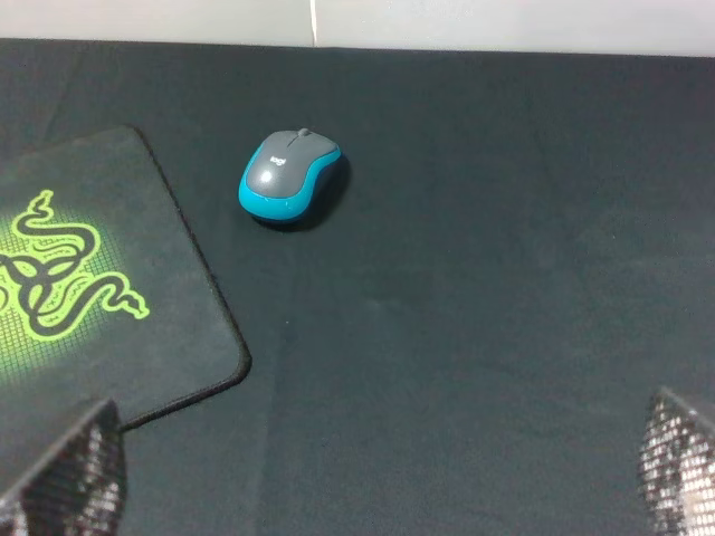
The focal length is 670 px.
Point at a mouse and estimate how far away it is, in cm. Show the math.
Location: (288, 168)
Edges: (252, 155), (317, 192)
Span in the image = sqrt((317 - 252)**2 + (192 - 155)**2) = 75 px
Real span ~ 5.7 cm
Distance = focal length * real span / span in the image = 670 * 5.7 / 75 = 50.9 cm
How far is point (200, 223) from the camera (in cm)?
50.9
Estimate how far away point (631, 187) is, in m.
0.525
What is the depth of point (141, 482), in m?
0.379
